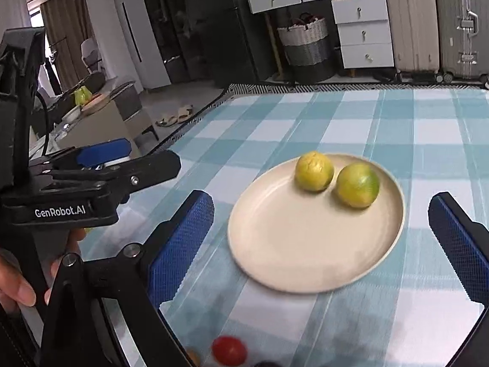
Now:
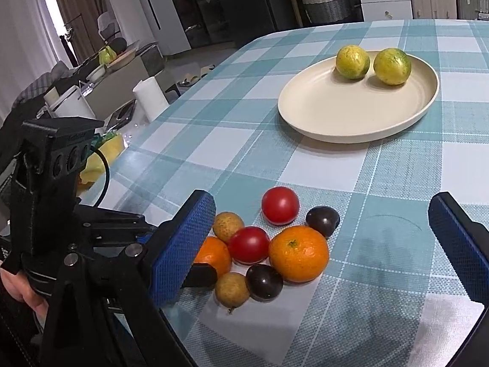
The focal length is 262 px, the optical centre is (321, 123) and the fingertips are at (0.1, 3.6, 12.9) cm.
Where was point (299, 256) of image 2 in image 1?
out of view
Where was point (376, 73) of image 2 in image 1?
[340, 191]
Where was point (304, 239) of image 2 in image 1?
out of view
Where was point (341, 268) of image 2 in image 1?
out of view
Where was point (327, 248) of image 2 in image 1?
out of view
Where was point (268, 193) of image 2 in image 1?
[218, 340]
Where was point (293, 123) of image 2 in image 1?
[241, 260]
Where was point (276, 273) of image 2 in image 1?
out of view
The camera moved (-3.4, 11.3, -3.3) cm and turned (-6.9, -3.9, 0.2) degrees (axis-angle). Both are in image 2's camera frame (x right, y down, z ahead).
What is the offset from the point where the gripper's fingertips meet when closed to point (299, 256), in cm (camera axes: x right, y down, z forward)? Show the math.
In image 1: out of view, so can't triangulate
Depth ≈ 15.6 cm
Right of the camera ≈ -1.5 cm
Down from the camera ≈ 8.8 cm
Offset = (right, down, depth) - fingertips = (-1.5, 8.8, 15.6) - (0.1, 3.6, 12.9) = (-1.6, 5.2, 2.7) cm
Between the fingers? no
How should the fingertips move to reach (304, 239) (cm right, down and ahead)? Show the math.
In image 1: out of view, so can't triangulate
Depth ≈ 16.5 cm
Right of the camera ≈ -1.1 cm
Down from the camera ≈ 7.9 cm
Offset = (right, down, depth) - fingertips = (-1.1, 7.9, 16.5) - (0.1, 3.6, 12.9) = (-1.2, 4.3, 3.6) cm
Between the fingers? no
